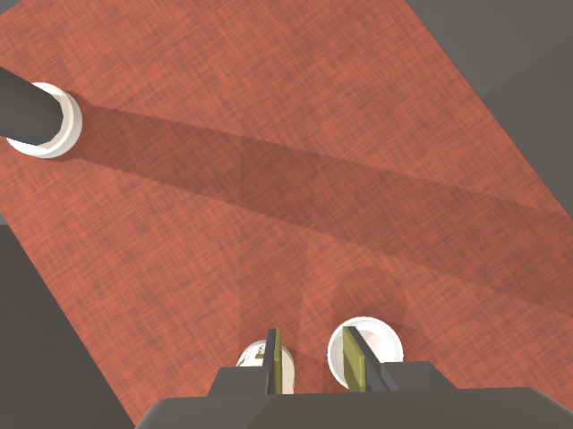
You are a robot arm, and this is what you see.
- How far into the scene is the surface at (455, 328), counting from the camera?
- The camera is 41.4 centimetres from the surface at (455, 328).
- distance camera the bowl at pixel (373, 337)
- Approximately 41.3 centimetres.
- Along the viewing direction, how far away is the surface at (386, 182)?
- Looks like 42.6 centimetres.
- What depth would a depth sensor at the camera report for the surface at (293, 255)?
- It's about 42.6 centimetres away.
